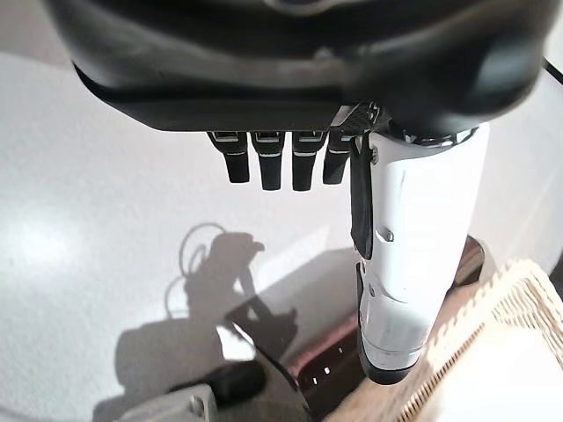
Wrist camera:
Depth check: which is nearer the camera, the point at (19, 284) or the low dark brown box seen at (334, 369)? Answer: I'd say the low dark brown box seen at (334, 369).
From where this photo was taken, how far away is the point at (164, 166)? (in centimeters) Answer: Somewhere near 60.5 cm.
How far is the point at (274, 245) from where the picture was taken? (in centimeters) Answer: It's about 60.7 cm away.
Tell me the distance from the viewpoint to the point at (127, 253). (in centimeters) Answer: 53.3 cm or so.
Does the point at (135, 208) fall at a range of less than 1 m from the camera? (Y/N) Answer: Y
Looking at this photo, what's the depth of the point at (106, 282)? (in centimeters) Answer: About 50.9 cm from the camera.
